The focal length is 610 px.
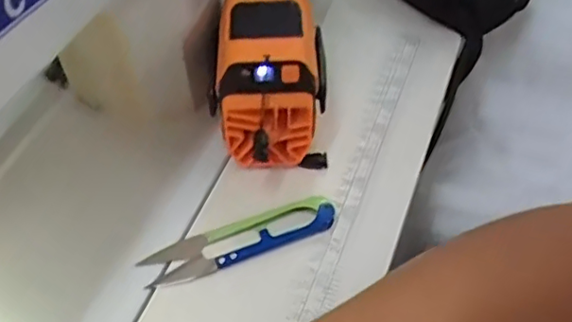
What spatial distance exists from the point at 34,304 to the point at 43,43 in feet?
0.499

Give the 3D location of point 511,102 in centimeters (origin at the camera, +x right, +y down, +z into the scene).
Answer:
(18.9, -4.9, 53.0)

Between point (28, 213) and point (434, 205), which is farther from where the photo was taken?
point (434, 205)

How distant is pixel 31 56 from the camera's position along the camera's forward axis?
35.1cm

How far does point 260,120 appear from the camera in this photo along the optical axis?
0.368m

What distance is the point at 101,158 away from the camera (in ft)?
1.355

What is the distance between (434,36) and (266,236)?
0.226m

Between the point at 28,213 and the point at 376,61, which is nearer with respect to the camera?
the point at 28,213

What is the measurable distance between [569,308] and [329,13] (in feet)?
1.069

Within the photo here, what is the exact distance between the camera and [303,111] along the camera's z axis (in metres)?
0.370

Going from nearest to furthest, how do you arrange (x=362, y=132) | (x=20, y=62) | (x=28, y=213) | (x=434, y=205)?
(x=20, y=62) → (x=28, y=213) → (x=362, y=132) → (x=434, y=205)

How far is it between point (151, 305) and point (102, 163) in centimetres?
11.6

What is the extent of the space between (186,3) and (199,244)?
145 millimetres

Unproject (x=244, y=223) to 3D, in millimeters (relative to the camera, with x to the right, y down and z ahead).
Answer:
(-26, 39, 375)

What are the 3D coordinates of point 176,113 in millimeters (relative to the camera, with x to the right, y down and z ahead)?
(-76, -33, 421)

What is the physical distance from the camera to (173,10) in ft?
1.176

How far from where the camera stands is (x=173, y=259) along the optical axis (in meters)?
0.364

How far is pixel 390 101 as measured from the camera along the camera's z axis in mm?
450

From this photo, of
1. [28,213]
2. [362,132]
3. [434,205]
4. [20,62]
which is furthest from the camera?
[434,205]

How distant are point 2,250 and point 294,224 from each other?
182 mm

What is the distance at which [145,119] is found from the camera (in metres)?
0.420

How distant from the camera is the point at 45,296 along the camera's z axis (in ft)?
1.170
